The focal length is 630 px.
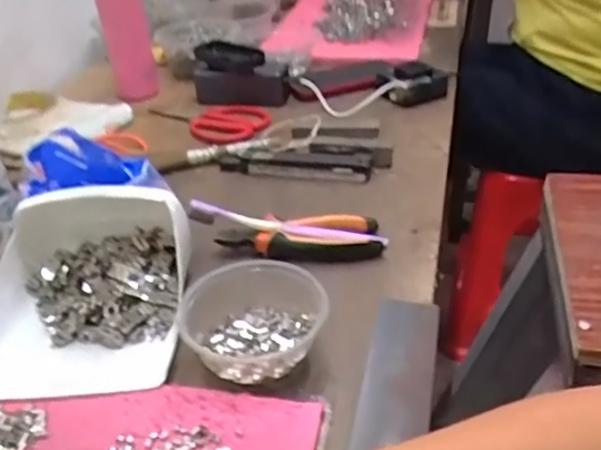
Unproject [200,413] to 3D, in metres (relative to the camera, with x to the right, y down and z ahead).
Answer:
(-0.068, 0.128, 0.428)

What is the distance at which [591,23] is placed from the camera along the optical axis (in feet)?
3.478

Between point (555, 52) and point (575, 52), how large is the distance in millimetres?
60

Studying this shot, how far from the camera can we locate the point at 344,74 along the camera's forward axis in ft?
3.269

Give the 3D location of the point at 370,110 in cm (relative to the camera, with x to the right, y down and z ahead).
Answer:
(9.1, -14.9, 82.3)

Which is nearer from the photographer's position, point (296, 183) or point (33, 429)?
point (33, 429)

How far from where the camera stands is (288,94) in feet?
2.904

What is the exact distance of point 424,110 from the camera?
0.827m

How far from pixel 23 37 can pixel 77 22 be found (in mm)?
97

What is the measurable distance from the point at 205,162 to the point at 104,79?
0.967 ft

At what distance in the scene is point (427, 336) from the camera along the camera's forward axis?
18.74 inches

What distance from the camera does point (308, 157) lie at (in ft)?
2.309

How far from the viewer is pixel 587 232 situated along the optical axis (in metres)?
0.653

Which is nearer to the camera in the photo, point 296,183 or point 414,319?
point 414,319

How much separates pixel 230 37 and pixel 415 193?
50.3 cm

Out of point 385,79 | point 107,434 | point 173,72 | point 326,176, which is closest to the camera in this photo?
point 107,434

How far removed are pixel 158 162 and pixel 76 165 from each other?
146 mm

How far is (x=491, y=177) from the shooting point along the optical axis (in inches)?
47.66

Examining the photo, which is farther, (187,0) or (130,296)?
(187,0)

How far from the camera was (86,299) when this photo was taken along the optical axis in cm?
51.0

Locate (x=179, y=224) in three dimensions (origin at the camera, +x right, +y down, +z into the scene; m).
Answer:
(-0.098, 0.000, 0.514)

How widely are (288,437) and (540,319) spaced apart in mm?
544

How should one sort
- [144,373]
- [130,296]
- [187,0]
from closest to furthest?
[144,373] < [130,296] < [187,0]
